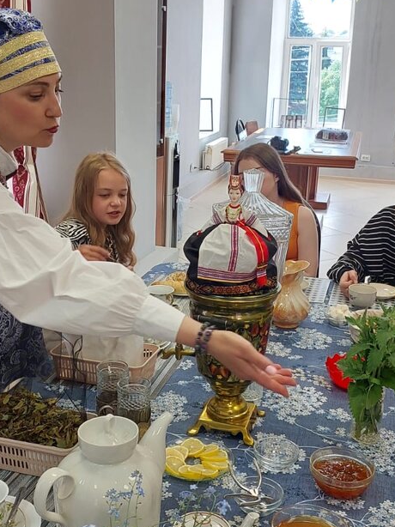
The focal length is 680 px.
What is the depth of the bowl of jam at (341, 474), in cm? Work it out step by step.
Edge pixels: (310, 473), (374, 473)
Physical span ≈ 11.0 cm
Span in pixels = 374 - 310 = 64 px
Distance from the camera = focal length × physical span / span in pixels = 680 × 11.0 / 64 = 116.9 cm
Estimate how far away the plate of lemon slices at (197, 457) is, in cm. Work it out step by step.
Edge pixels: (165, 459), (229, 459)
Physical span ≈ 11.4 cm
Span in pixels = 229 - 165 = 64 px
Distance from the camera = focal length × physical span / span in pixels = 680 × 11.4 / 64 = 121.1 cm
